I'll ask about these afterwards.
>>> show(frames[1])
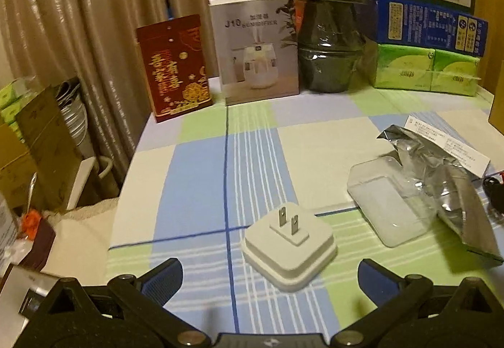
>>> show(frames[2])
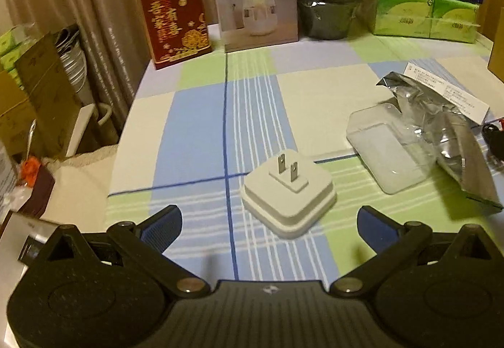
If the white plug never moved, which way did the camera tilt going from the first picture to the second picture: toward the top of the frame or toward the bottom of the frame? toward the bottom of the frame
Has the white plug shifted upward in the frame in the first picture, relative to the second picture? no
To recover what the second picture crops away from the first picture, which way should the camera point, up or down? up
